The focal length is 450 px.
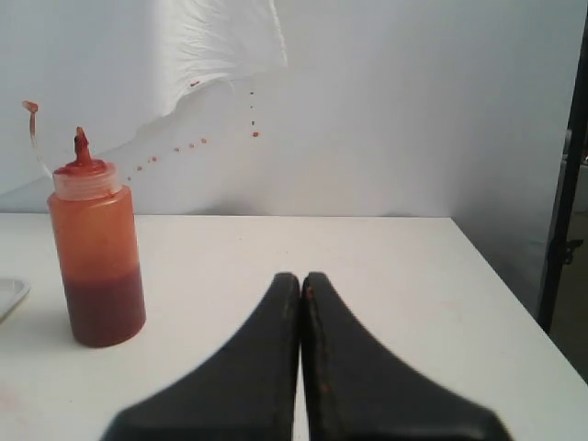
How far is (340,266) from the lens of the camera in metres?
0.604

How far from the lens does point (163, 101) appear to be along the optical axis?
60.5cm

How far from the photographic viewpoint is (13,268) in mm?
588

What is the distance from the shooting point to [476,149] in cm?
71.9

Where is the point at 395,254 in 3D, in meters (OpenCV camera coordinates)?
(0.144, 0.075, 0.639)

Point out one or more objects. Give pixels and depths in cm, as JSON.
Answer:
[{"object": "bottle", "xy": [96, 257], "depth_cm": 41.1}]

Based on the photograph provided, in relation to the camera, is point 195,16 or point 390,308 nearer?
point 390,308

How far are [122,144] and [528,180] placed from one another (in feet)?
2.121

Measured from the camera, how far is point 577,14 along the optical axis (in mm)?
633

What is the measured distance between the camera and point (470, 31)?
0.651m

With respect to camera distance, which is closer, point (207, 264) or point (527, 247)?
point (207, 264)

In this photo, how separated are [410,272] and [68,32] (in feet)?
1.882

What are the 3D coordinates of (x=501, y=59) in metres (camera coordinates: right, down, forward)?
(0.301, -0.207, 0.663)

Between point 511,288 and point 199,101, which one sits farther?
point 511,288

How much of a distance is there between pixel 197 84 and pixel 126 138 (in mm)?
145

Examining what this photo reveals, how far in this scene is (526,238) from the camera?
0.773m

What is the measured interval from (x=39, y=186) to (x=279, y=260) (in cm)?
43.0

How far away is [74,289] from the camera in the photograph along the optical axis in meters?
0.423
